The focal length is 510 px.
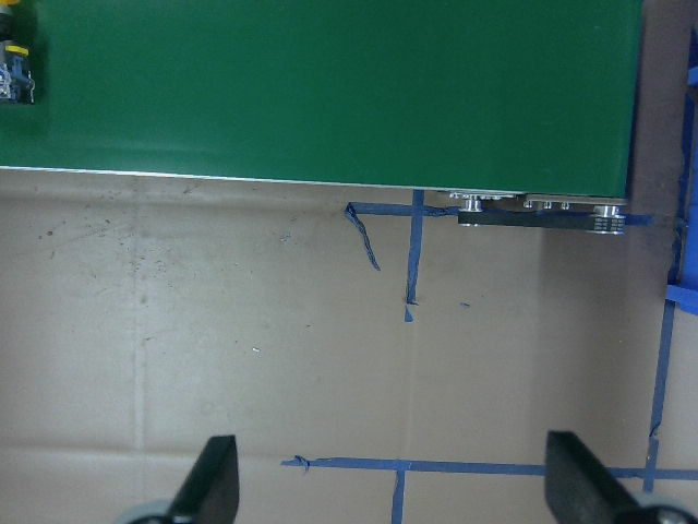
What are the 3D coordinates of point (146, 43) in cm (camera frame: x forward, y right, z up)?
(37.4, -15.1, 16.2)

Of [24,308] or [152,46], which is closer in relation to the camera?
[152,46]

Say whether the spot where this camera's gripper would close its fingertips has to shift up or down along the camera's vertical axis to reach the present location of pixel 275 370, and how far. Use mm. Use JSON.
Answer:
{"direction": "down", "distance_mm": 43}

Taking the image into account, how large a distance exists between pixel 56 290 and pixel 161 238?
0.11 meters

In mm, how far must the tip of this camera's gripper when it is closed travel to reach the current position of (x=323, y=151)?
264

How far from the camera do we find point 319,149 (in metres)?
0.38

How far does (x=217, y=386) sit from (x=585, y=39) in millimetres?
421

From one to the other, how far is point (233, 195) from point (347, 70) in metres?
0.15

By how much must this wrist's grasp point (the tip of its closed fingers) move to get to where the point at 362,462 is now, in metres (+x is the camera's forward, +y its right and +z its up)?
(0.319, -0.001, -0.132)

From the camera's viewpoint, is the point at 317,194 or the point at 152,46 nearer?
the point at 152,46

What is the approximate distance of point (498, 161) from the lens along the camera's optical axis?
38.2 cm

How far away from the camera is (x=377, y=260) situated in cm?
46.1

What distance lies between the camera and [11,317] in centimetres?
46.4

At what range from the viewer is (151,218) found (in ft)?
1.50

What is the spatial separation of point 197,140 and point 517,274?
297 mm

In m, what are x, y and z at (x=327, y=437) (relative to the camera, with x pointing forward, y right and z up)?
(0.477, -0.022, -0.165)

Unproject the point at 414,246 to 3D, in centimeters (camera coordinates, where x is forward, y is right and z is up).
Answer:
(46.0, 5.8, 1.4)

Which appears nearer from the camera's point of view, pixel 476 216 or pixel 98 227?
pixel 476 216

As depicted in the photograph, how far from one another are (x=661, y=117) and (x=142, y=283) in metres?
0.49

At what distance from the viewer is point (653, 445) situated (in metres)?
0.48

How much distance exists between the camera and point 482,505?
0.48m

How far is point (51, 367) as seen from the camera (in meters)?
0.47

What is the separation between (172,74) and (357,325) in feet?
0.84

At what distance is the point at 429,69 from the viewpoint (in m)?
0.38

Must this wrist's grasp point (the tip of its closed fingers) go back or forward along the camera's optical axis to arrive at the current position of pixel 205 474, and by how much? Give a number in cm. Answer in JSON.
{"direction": "back", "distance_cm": 3.8}
